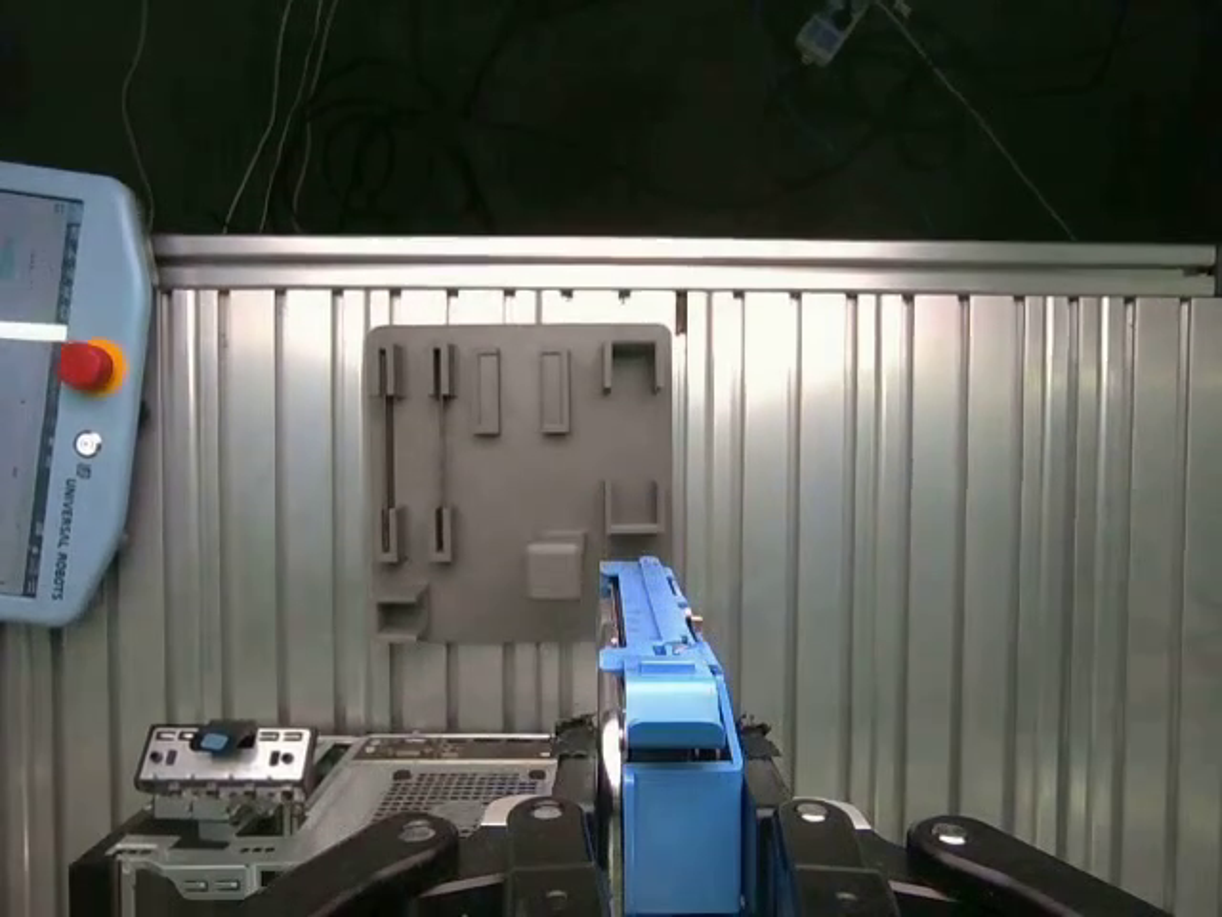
The grey fixture board has a width of 19.9 cm.
